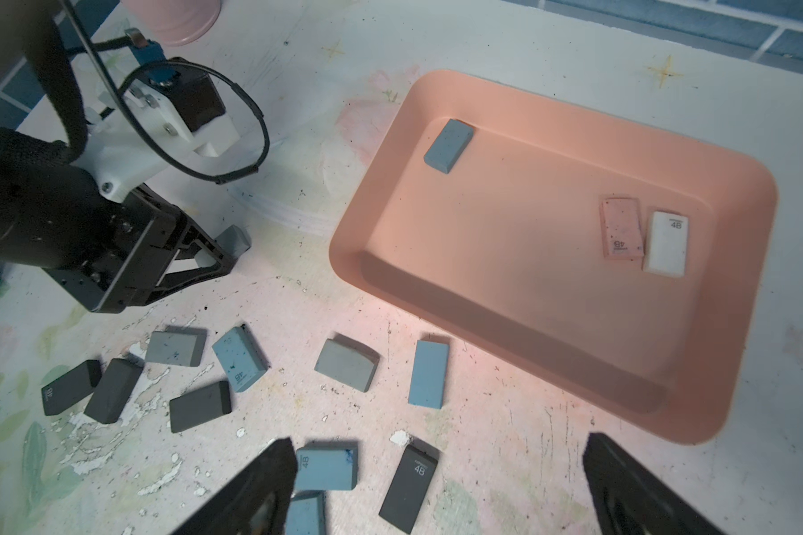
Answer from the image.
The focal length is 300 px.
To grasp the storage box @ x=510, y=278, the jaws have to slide right.
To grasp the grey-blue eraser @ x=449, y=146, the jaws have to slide right.
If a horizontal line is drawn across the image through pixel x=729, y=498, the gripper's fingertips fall above it.
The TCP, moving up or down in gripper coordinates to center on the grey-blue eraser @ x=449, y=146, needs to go 6.3 centimetres up.
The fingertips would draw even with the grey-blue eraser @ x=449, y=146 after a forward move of 23.1 centimetres.
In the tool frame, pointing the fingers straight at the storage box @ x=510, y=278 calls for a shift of 6.3 centimetres right and 2.4 centimetres down.
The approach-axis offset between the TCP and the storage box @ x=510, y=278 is 15.7 centimetres.
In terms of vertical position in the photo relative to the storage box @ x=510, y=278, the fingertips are further down.
